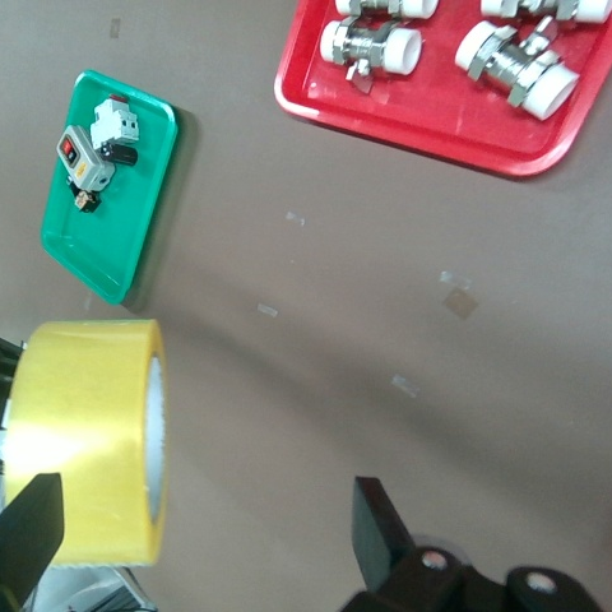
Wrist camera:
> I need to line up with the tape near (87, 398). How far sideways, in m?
0.058m to the left
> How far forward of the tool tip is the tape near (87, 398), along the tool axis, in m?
0.054m
